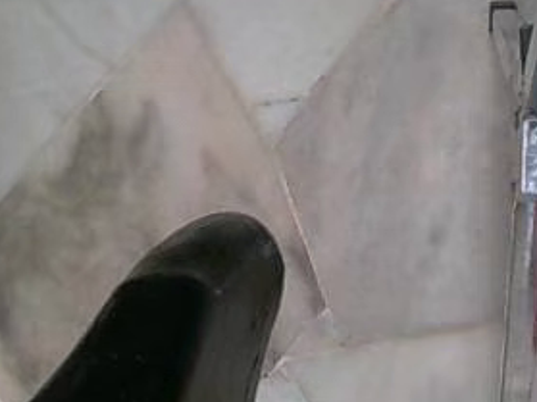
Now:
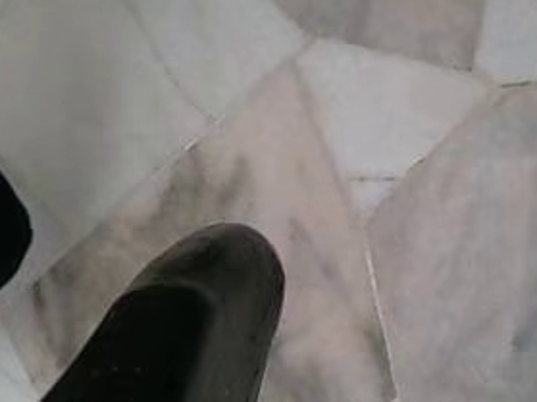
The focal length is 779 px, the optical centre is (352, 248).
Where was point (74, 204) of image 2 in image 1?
out of view
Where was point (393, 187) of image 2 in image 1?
[298, 107]
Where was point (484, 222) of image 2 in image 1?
[389, 128]
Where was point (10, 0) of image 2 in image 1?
out of view
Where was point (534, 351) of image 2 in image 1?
[451, 243]
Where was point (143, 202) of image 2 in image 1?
[55, 157]
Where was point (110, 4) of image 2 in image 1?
out of view
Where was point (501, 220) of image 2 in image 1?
[405, 124]
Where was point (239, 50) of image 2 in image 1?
out of view
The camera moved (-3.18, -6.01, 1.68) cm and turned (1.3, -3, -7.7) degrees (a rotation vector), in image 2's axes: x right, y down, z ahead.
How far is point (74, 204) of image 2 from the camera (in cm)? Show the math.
Match in image 1: out of view, so can't triangulate
Depth ≈ 74.5 cm
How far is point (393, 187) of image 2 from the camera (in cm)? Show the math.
Match in image 1: (298, 107)
Lens distortion: small
Without the rotation = (298, 107) rotated by (-1.3, 3, 7.7) degrees = (357, 122)
Disparity in y = 122 - 187 = -65 px
Pixels from centre = 122 - 248 = -126 px
Depth = (focal length * move down - pixels from centre * move ahead) / disparity = (779 * (-6.01) - (-126) * 1.68) / (-65) = (-4681.79 - (-211.68)) / (-65) = -4470.11 / (-65) = 68.8 cm
